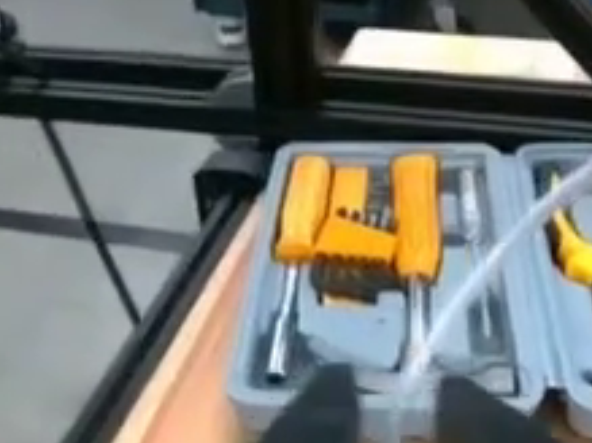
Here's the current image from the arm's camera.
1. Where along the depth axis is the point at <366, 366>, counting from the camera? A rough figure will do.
Maybe 35 cm.
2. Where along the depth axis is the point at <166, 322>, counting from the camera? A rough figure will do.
Maybe 41 cm.
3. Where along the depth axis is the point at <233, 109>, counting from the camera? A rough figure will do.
Maybe 54 cm.
